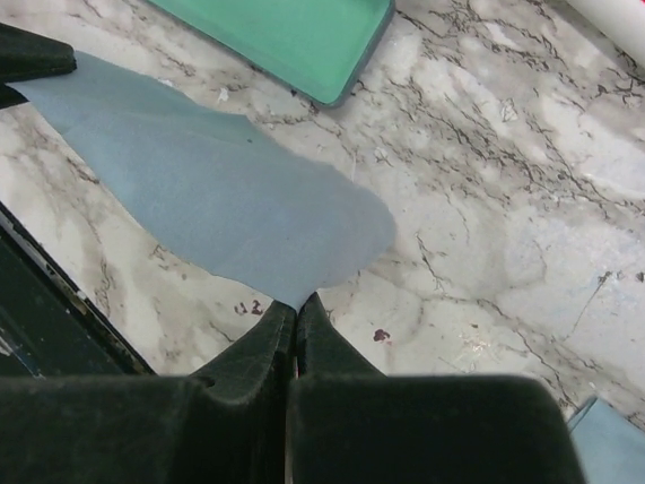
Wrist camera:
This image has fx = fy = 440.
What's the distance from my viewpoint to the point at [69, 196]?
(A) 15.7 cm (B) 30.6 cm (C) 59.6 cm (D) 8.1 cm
(B)
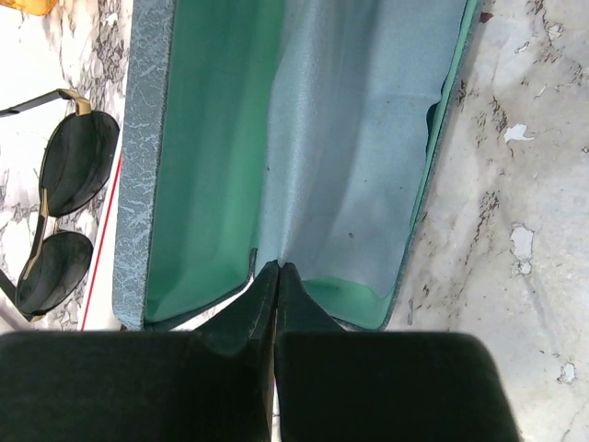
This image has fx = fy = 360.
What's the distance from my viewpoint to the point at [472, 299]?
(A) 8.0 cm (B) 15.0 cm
(B)
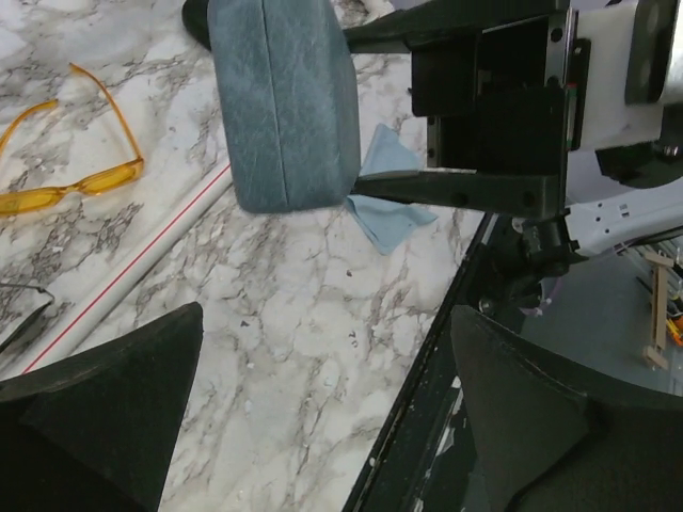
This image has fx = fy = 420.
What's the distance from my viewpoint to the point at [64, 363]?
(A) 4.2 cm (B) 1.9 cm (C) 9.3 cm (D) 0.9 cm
(C)
